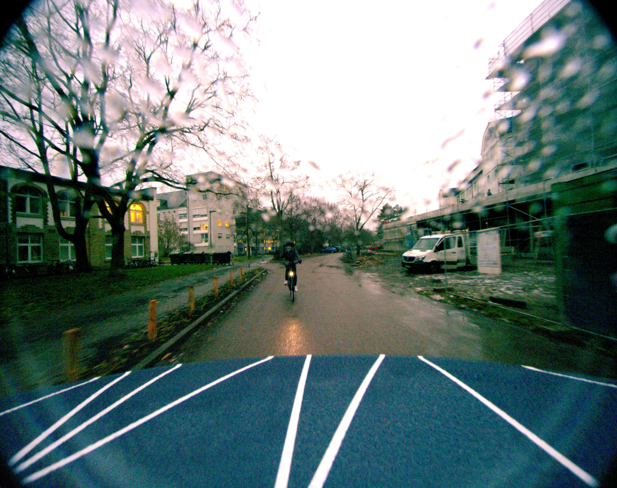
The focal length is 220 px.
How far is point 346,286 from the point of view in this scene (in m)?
9.51

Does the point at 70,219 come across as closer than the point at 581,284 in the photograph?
No

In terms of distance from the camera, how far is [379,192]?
864 inches

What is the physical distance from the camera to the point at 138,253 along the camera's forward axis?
23.1m

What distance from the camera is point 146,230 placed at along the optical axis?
76.9 feet

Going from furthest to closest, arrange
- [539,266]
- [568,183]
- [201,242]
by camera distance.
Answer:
1. [201,242]
2. [568,183]
3. [539,266]

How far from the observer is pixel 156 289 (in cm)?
868

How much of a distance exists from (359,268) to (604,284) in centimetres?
1332

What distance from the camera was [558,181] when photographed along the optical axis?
1541 centimetres

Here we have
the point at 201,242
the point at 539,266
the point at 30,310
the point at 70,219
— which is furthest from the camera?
the point at 201,242

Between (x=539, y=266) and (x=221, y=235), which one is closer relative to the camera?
(x=539, y=266)

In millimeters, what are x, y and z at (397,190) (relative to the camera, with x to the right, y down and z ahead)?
(9629, -6124, 23798)

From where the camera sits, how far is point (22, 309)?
6.06m

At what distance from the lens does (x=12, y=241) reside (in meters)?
15.3

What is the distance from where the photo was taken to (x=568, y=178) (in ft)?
48.7

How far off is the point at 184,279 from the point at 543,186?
1003 inches

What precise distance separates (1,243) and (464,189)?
276ft

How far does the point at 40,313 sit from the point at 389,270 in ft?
50.8

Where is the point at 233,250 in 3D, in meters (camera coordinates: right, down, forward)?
(-19.70, 1.02, 56.15)

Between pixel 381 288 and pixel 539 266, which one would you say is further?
pixel 381 288

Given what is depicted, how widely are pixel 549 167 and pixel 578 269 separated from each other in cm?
2417

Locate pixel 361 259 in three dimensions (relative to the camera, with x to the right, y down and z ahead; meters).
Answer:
(5.59, 1.41, 23.19)

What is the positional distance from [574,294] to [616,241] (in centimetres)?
93
